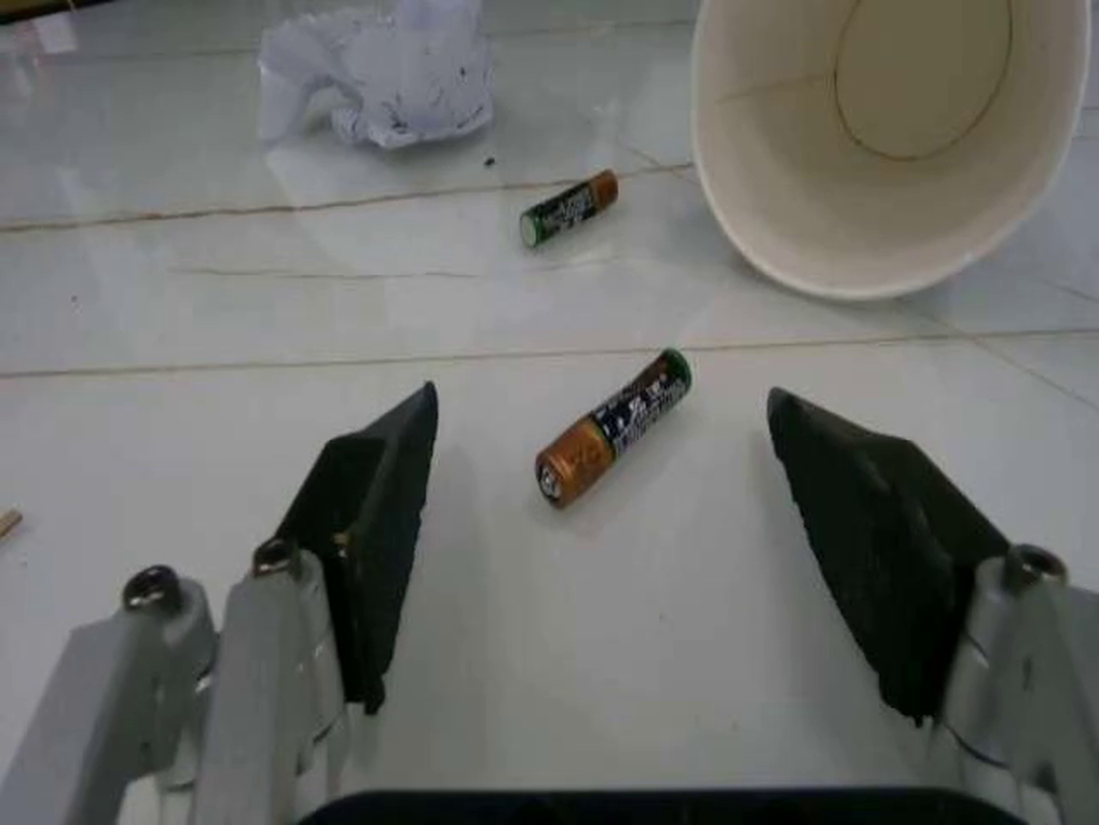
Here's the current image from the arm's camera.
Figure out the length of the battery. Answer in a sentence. I'd put the battery at 2 inches.
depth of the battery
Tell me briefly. 5 inches.
